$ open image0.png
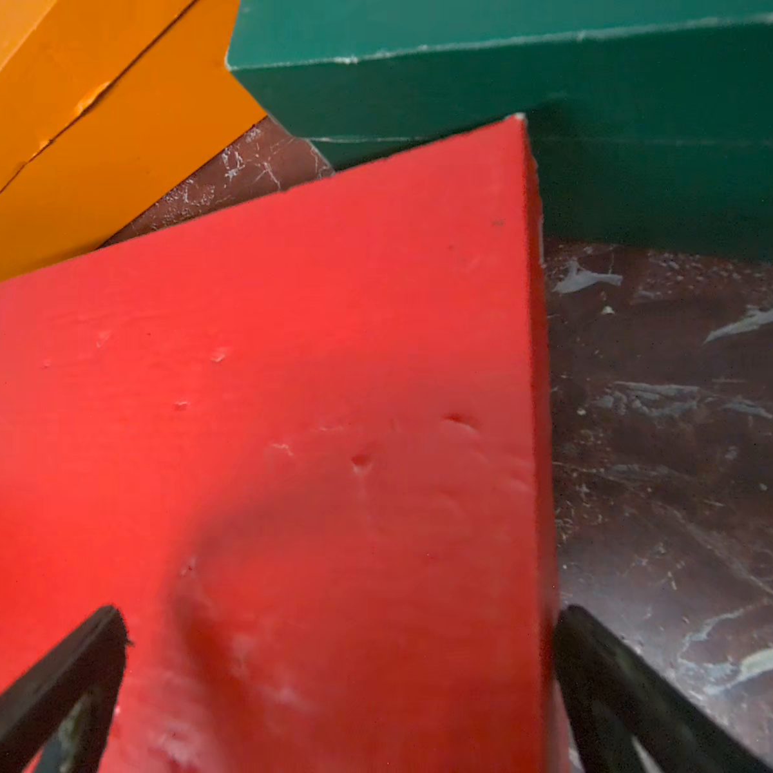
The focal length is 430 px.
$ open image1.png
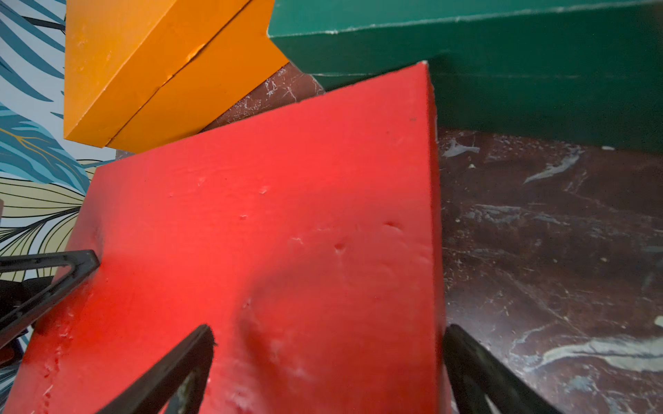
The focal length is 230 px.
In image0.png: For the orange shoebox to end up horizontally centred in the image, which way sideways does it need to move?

right

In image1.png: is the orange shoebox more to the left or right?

left

